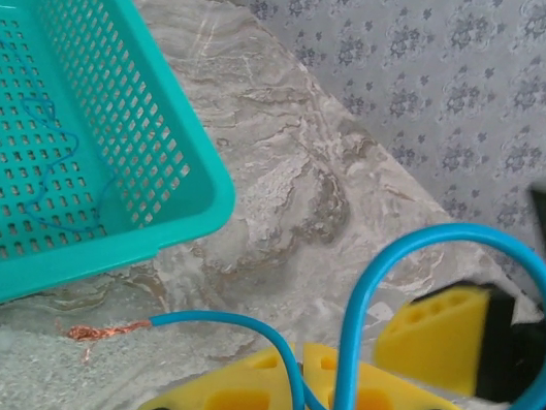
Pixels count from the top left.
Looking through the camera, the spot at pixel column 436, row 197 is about 25.0 inches away.
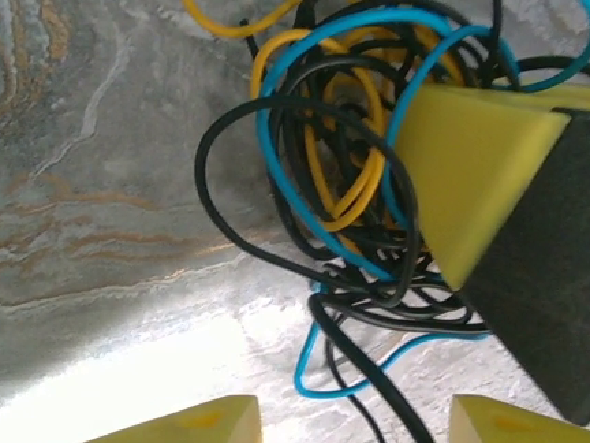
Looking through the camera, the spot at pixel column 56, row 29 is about 3.8 inches away.
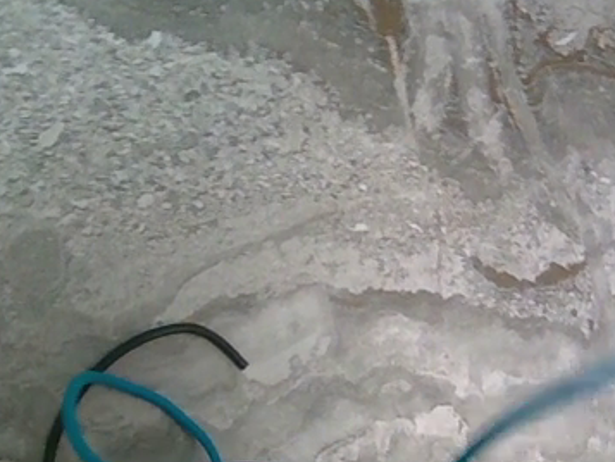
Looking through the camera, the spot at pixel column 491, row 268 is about 6.6 inches away.
